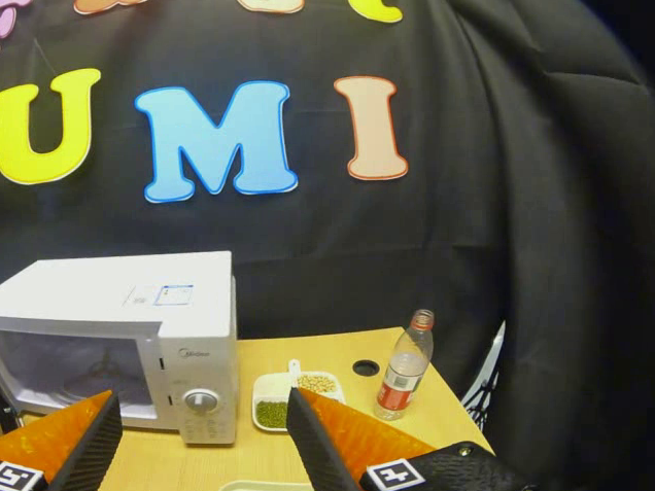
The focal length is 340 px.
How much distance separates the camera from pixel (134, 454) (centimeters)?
About 33.5 centimeters

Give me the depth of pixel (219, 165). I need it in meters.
About 0.693 meters

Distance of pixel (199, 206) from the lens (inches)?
About 27.5 inches

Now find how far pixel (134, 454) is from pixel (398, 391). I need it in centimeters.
About 42.2 centimeters

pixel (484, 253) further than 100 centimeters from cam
No

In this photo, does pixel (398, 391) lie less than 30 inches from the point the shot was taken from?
Yes

